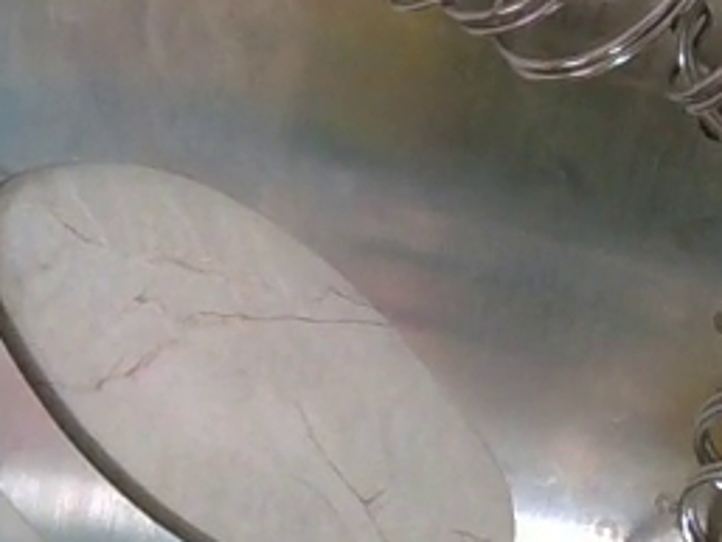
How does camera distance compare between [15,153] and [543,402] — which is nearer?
[543,402]

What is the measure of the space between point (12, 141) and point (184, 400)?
0.06 m

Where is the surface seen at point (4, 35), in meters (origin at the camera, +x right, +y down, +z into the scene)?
(-0.059, -0.039, 0.181)

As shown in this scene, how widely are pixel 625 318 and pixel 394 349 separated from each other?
0.105ft

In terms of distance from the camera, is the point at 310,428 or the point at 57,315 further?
the point at 57,315

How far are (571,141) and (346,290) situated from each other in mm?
38

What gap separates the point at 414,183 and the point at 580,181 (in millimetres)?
22

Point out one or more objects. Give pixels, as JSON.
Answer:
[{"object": "keyring", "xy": [346, 116]}]

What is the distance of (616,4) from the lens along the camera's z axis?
0.11m

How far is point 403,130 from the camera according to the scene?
0.424 feet

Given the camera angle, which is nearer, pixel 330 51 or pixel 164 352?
pixel 330 51

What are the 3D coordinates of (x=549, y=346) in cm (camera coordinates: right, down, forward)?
(2.0, 0.8, 11.9)

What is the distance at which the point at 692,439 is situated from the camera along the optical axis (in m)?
0.11

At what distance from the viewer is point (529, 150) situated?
0.12m

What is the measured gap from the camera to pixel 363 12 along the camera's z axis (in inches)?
5.16

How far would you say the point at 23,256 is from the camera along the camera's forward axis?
187 millimetres

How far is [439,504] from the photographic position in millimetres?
132

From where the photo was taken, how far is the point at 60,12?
17.1cm
